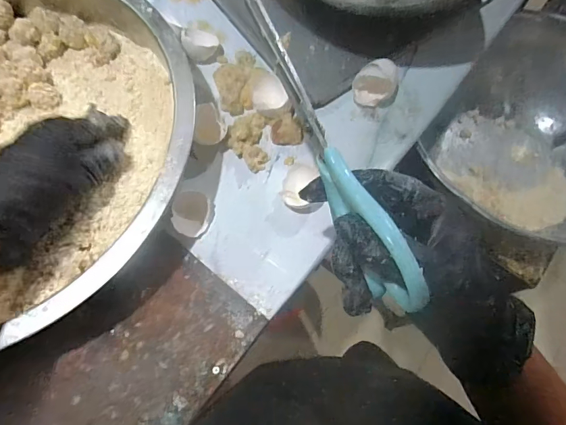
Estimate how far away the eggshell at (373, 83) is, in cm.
42.7
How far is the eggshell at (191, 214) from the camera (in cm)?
38.1
